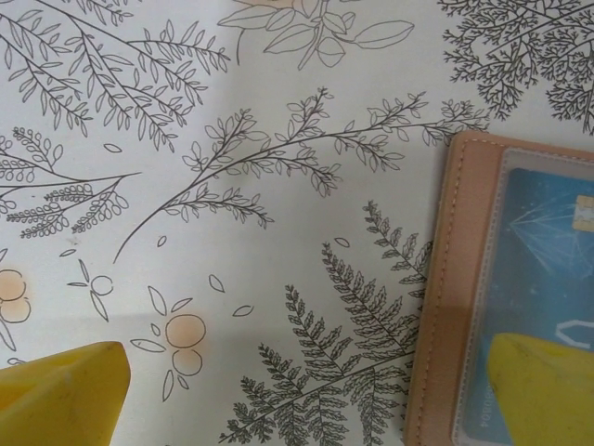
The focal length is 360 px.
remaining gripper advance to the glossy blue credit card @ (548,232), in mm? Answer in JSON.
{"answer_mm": 30}
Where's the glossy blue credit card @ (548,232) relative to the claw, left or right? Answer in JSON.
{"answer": "right"}
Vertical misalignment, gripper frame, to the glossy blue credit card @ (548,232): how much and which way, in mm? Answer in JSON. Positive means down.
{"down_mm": -20}
